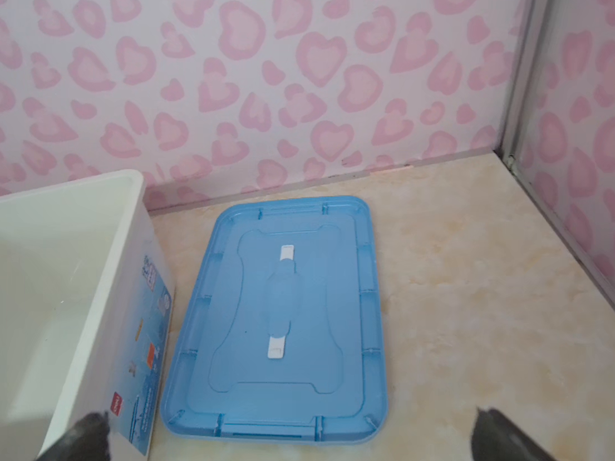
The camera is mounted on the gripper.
**Question:** Is the blue lid at (278, 323) at a distance of less than 30 in from the tips of the gripper fingers? Answer yes or no.
**Answer:** yes

